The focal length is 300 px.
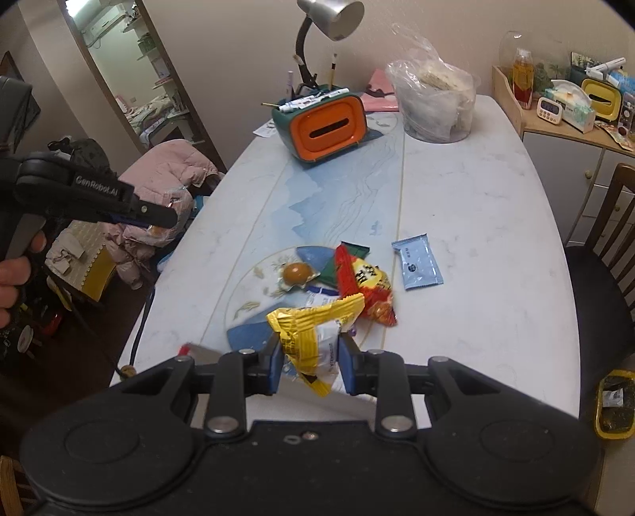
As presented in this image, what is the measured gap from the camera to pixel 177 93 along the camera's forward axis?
244.8 cm

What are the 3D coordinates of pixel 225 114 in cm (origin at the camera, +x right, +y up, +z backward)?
(-38.9, 70.7, -116.0)

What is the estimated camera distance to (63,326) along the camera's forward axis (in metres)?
1.66

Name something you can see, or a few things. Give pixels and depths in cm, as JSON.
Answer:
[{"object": "orange organizer", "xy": [324, 127], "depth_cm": 61.3}, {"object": "table", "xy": [476, 222], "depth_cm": 46.2}, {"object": "yellow packet", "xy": [314, 337], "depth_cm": 12.6}]

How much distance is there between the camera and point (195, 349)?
1.116ft

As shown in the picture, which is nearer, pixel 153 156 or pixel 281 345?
pixel 281 345

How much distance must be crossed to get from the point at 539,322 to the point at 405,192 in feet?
1.14

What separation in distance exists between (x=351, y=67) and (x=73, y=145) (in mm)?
1844

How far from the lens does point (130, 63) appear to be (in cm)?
233.3

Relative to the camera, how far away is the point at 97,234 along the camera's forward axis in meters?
1.56

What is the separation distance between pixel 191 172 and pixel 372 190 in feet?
2.73

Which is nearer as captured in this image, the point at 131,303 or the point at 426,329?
the point at 426,329

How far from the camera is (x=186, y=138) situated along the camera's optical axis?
3.06m

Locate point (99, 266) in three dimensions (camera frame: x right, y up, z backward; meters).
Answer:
(-1.403, 0.031, -1.592)

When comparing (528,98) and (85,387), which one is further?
(85,387)

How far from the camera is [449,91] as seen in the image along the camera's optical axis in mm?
521

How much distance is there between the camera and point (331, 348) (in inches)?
5.13

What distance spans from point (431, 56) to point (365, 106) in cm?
28.9
